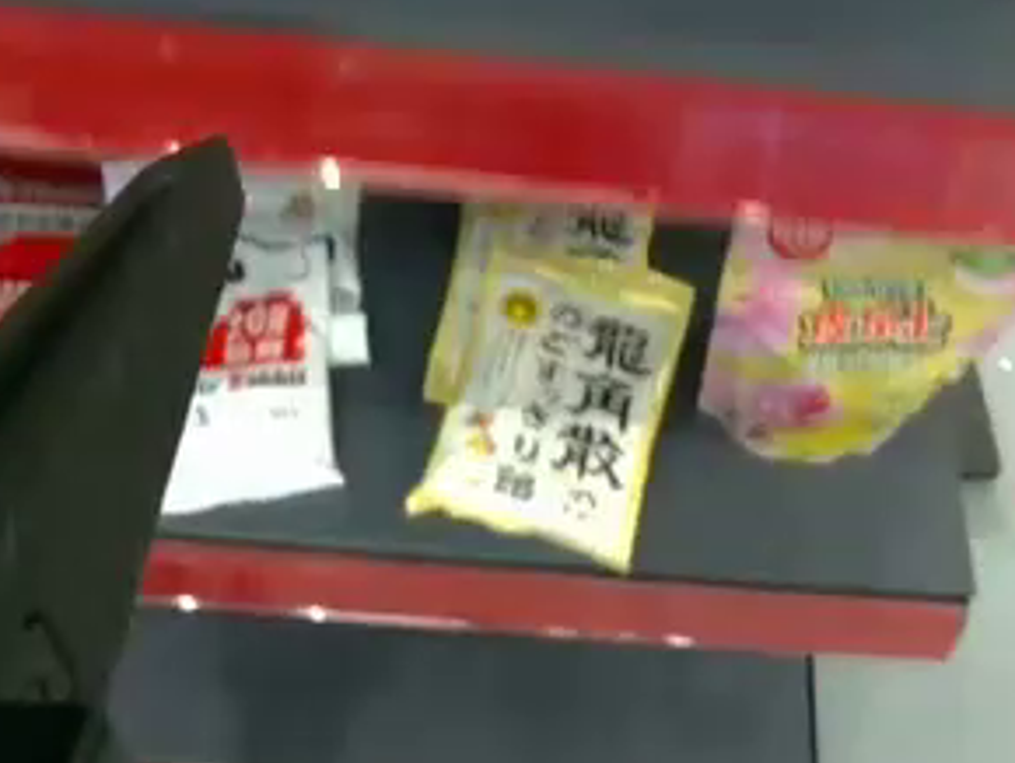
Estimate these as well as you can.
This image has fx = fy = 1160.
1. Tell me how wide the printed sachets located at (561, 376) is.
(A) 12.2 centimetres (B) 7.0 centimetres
A
